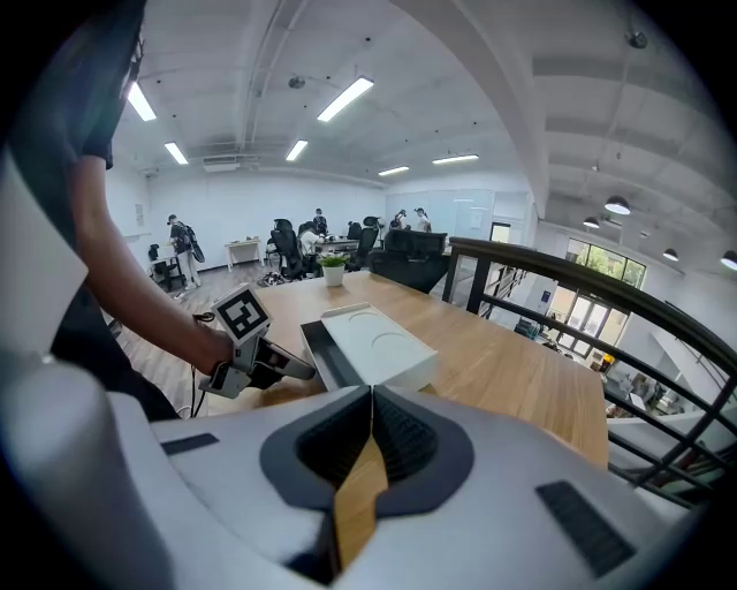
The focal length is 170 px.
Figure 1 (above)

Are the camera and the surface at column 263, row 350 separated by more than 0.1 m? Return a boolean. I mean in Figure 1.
True
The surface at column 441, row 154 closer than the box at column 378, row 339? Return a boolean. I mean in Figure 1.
False
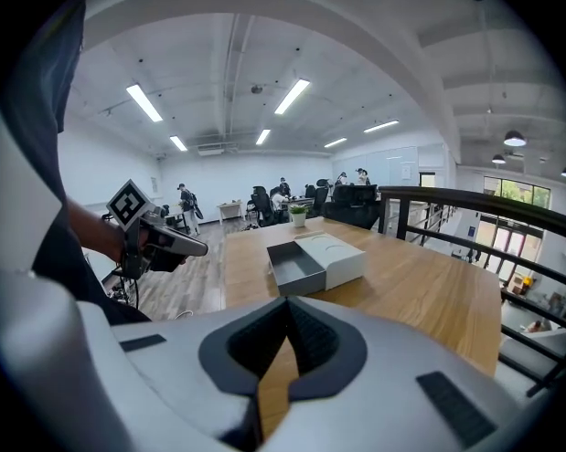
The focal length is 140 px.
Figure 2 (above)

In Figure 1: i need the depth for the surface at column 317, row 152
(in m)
That's 4.39 m.
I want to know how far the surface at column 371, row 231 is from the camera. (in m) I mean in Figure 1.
Roughly 2.48 m.
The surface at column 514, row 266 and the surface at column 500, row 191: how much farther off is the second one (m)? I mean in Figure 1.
It's 2.90 m farther away.
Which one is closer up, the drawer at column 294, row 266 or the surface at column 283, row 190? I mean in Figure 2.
the drawer at column 294, row 266
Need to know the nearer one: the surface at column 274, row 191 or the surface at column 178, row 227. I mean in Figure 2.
The surface at column 274, row 191 is nearer the lens.
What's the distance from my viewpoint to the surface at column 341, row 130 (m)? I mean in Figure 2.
I'd say 5.00 m.
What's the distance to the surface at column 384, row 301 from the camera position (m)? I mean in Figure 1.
Maybe 0.69 m.
